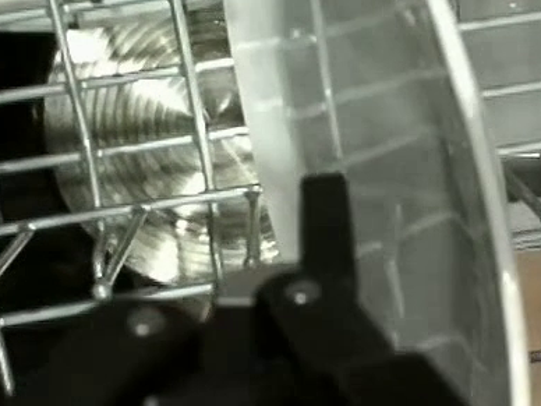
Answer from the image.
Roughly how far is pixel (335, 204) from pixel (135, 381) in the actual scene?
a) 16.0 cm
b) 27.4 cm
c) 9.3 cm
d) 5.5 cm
d)
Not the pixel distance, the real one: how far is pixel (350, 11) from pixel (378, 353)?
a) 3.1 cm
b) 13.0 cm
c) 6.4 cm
b)
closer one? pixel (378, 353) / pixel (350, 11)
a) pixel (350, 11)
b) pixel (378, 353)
b)
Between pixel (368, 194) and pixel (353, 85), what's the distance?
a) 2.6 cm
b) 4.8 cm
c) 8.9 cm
a)
